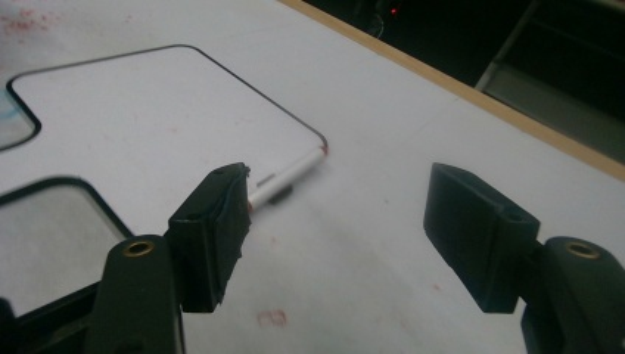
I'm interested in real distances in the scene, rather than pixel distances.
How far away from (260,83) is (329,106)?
0.238 feet

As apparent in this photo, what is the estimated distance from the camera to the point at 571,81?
1331mm

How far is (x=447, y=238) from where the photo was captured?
0.091 m

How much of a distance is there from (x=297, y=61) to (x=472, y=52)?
149.2cm

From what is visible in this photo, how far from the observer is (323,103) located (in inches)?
12.31

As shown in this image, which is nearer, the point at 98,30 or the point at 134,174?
the point at 134,174

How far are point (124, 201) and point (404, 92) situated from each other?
0.303m

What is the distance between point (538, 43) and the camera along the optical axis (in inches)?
53.70

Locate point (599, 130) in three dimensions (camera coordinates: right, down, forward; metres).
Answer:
(1.181, -0.190, 1.308)

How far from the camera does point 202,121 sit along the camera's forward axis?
9.89 inches

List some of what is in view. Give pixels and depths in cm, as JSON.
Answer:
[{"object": "marker", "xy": [291, 173], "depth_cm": 23.2}, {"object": "whiteboard", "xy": [146, 111], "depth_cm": 24.6}]

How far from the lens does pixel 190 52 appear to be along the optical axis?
32.7 centimetres

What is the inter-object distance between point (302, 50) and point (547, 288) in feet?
1.237

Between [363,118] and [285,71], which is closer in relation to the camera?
[363,118]

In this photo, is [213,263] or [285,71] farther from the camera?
[285,71]

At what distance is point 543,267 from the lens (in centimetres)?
6.5

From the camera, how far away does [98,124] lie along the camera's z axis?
22.5 centimetres

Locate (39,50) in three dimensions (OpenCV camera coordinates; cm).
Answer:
(-23.9, -11.0, 27.9)
